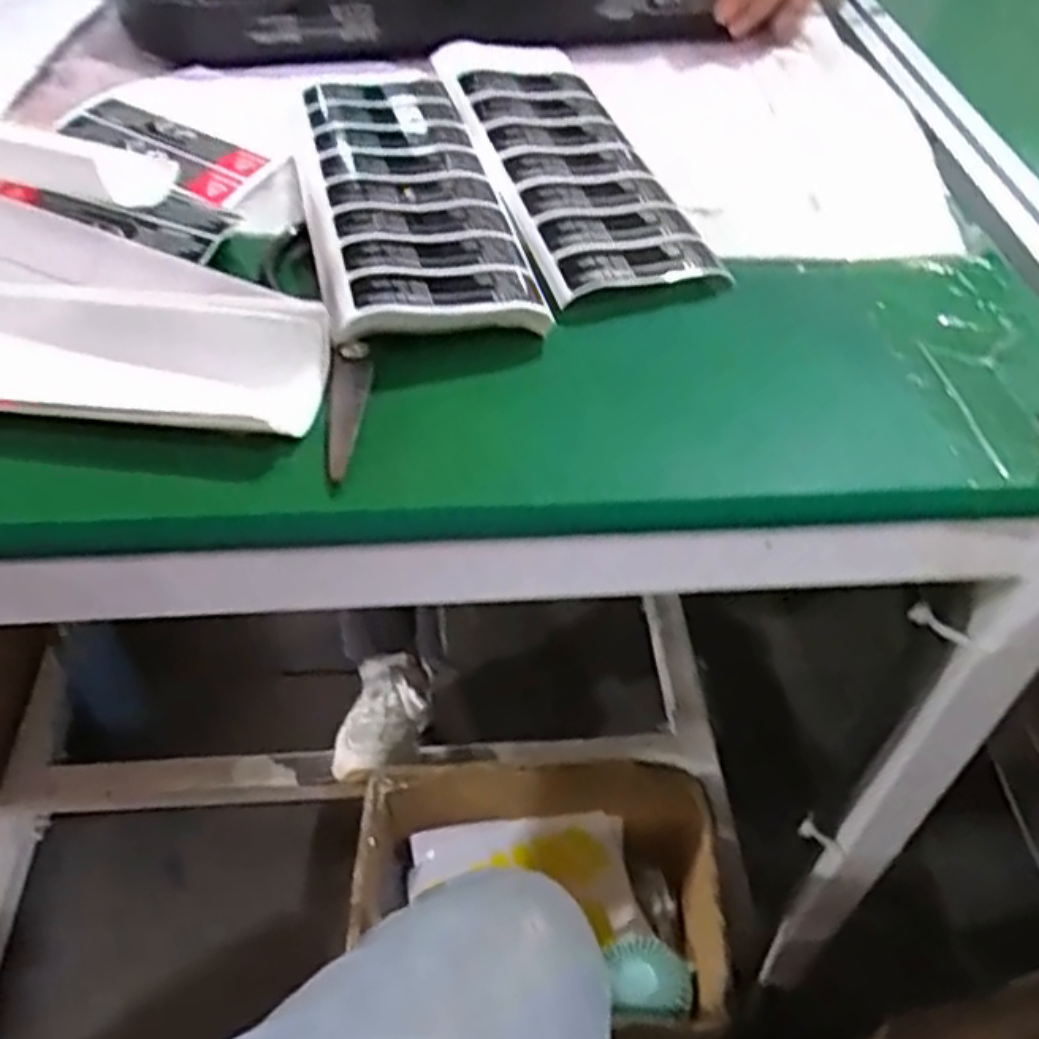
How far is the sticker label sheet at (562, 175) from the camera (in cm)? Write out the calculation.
Edge pixels: (458, 41), (640, 289)
Actual span ~ 16.3 cm
Span in the image = sqrt((640 - 458)**2 + (289 - 41)**2) = 308 px
Focal length ~ 930 px
Distance = focal length * actual span / span in the image = 930 * 16.3 / 308 = 49.2 cm
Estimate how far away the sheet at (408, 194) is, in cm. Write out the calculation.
Edge pixels: (423, 74), (423, 334)
Actual span ~ 13.3 cm
Span in the image = 334 - 74 = 260 px
Distance = focal length * actual span / span in the image = 930 * 13.3 / 260 = 47.6 cm
